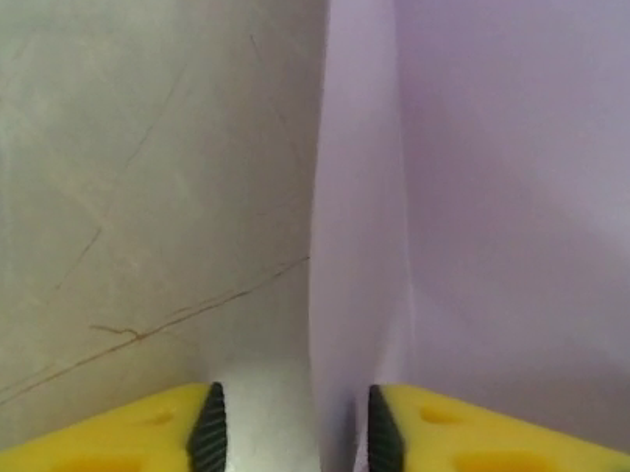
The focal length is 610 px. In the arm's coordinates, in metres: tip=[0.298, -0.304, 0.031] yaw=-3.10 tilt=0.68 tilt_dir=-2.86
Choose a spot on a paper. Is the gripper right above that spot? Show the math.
Paper: pixel (557, 204)
Spot straight below the gripper: (251, 379)
Offset right in the picture: about 0.061 m
Offset up in the picture: about 0.021 m
Picture right, in the arm's axes = (cos(yaw), sin(yaw)) = (cos(-3.10), sin(-3.10)) = (-0.999, -0.042)
Picture up, in the arm's axes = (-sin(yaw), cos(yaw)) = (0.042, -0.999)
Move = offset right * picture right + offset up * picture up = 0.061 * (-0.999, -0.042) + 0.021 * (0.042, -0.999) = (-0.060, -0.024) m
Target = tip + move = (0.298, -0.304) + (-0.060, -0.024) = (0.238, -0.328) m
Length of the move = sqrt((-0.060)^2 + (-0.024)^2) = 0.065 m
Lined up (within 0.02 m)? 0.065 >= 0.02, so no
